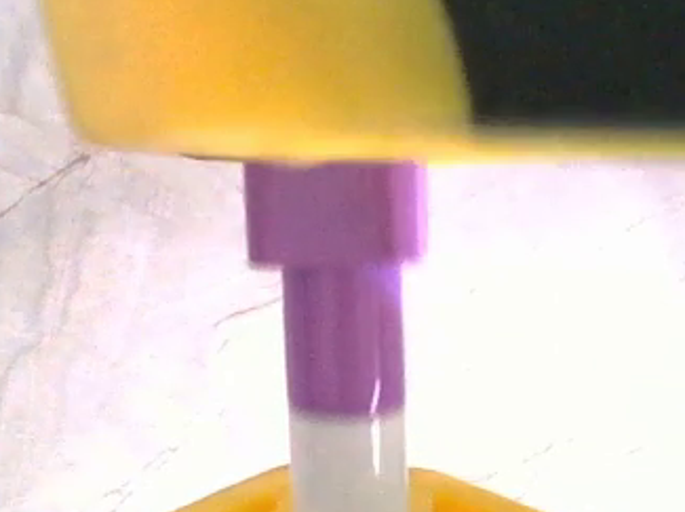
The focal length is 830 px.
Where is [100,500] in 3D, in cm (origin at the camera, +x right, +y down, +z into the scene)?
(-4.8, 4.9, 16.8)

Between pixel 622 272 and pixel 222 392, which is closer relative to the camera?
pixel 222 392

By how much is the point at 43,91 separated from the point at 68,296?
0.041 m

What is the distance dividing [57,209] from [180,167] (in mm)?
26

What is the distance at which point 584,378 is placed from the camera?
224mm

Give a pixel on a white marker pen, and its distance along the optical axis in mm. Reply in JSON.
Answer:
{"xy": [353, 496], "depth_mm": 61}

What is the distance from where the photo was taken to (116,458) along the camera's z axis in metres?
0.170

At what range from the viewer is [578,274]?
0.731ft

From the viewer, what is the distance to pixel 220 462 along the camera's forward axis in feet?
0.588

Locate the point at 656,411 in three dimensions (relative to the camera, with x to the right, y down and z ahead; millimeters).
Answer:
(89, 44, 236)

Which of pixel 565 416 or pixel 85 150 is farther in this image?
pixel 565 416

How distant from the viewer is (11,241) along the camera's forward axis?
0.160m

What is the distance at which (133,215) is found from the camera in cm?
17.1

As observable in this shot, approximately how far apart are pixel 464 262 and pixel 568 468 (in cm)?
6.4

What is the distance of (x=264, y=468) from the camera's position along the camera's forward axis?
0.184 metres

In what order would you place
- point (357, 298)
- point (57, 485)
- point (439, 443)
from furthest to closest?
point (439, 443) → point (57, 485) → point (357, 298)

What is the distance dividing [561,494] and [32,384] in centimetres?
13.6

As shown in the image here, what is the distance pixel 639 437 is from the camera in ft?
0.764
